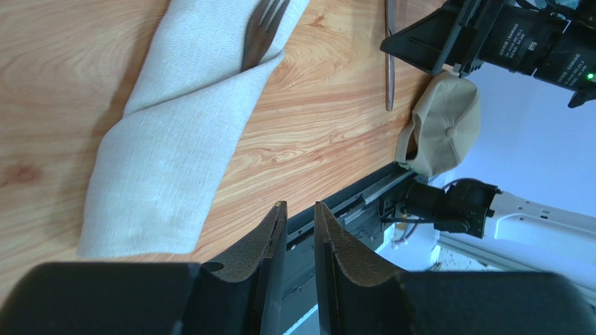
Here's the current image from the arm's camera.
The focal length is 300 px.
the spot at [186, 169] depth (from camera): 21 centimeters
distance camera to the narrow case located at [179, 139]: 20 centimeters
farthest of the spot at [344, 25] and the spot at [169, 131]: the spot at [344, 25]
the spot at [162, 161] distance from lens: 19 centimeters
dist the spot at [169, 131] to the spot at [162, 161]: 2 centimeters
